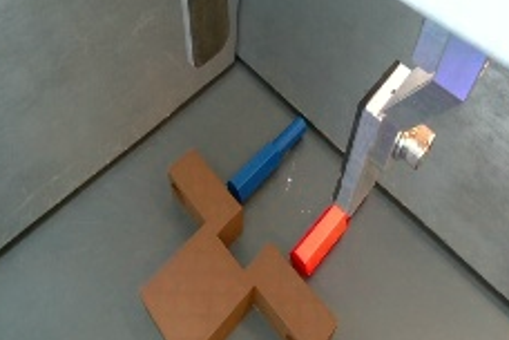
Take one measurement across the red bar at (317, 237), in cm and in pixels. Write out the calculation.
Physical size ≈ 2.4 cm
Opposite edges: (309, 231), (332, 249)
Size in the image = √((332 − 309)² + (249 − 231)²) = 29 px
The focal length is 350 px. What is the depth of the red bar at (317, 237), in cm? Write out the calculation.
Depth = focal length × physical size / size in the image = 350 × 2.4 / 29 = 29.0 cm
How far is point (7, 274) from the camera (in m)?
0.31
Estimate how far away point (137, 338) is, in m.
0.28
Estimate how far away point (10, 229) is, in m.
0.32
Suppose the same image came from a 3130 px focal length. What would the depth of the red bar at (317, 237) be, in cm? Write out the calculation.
Depth = focal length × physical size / size in the image = 3130 × 2.4 / 29 = 259.0 cm
